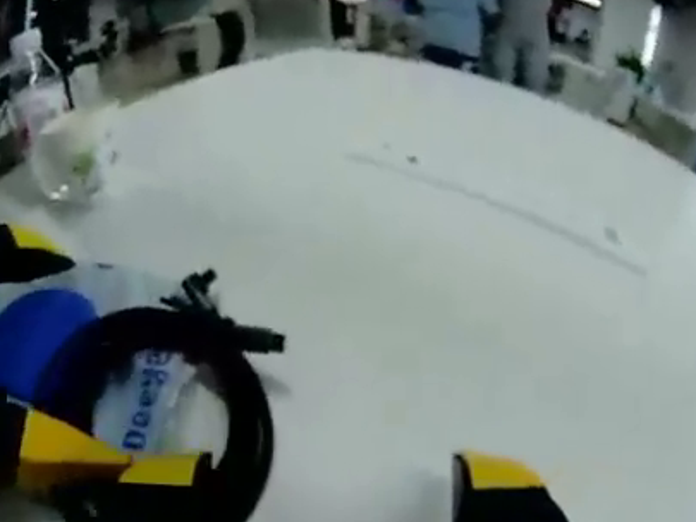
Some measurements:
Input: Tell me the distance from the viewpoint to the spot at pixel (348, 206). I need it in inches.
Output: 10.4 inches
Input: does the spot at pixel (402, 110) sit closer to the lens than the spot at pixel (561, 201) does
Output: No
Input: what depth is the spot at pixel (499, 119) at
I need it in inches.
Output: 18.6 inches
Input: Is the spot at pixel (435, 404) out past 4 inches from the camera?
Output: Yes
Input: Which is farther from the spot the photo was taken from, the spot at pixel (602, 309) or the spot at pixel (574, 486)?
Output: The spot at pixel (602, 309)
